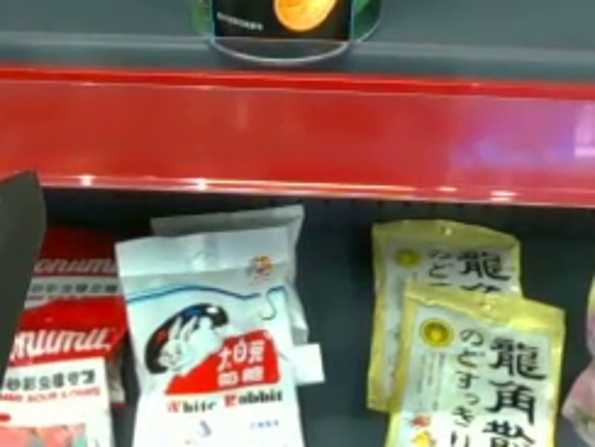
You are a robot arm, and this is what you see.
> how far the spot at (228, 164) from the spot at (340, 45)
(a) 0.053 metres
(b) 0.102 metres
(a) 0.053 metres
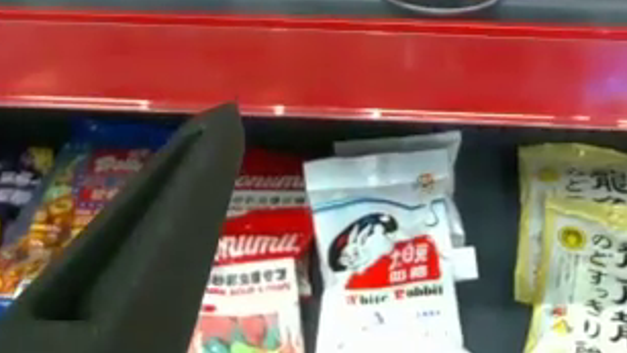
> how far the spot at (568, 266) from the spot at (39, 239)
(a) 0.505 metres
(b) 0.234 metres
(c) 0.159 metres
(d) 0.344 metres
(a) 0.505 metres
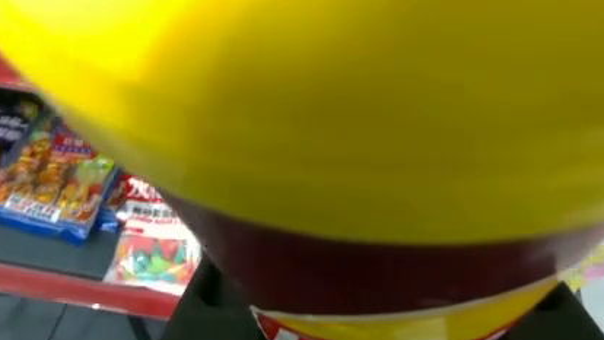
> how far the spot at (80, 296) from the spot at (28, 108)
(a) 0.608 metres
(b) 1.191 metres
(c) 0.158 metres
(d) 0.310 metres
(d) 0.310 metres
